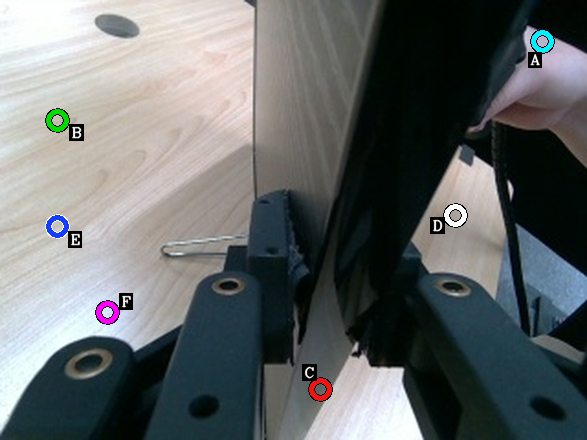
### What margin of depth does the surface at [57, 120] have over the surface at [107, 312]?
roughly 82 millimeters

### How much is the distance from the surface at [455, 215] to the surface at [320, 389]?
roughly 405 millimeters

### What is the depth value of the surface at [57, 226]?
roughly 273 millimeters

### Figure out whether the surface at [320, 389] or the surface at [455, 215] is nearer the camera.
the surface at [320, 389]

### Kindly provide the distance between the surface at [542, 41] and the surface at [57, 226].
roughly 353 millimeters

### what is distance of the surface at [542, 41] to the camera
roughly 270 millimeters

